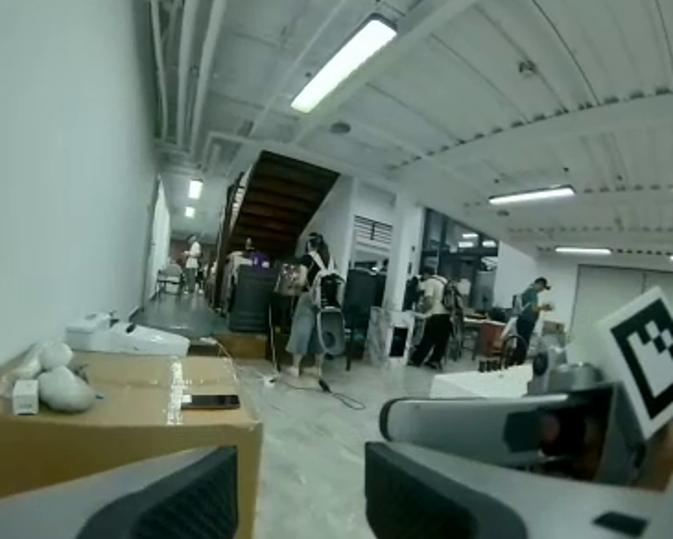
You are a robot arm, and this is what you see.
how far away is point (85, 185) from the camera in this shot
It's roughly 1.134 m from the lens.
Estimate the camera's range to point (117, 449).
Depth: 0.417 m.
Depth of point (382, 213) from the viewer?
Its depth is about 4.997 m.
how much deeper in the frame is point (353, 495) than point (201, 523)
Roughly 1.064 m.
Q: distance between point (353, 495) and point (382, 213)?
It's about 4.475 m.
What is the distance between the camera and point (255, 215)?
Estimated at 4.514 m.
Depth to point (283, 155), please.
Roughly 3.855 m.
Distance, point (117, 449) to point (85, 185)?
That's roughly 1.414 m.
